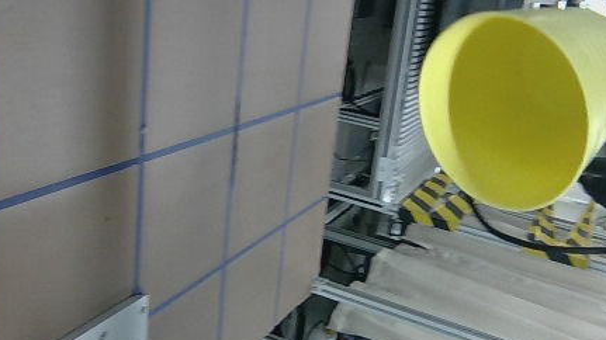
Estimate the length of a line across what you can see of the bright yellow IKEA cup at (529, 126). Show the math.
Real size ≈ 9.8 cm
Opposite edges: (527, 10), (532, 208)
Size in the image = √((532 - 527)² + (208 - 10)²) = 198 px
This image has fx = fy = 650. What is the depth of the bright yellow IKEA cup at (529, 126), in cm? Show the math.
Distance = focal length · real size / size in the image = 650 · 9.8 / 198 = 32.2 cm
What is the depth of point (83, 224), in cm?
75.8
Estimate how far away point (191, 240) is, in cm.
99.6
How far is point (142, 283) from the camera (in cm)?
89.9
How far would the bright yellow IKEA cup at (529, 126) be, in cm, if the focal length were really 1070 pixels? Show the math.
Distance = focal length · real size / size in the image = 1070 · 9.8 / 198 = 53.0 cm
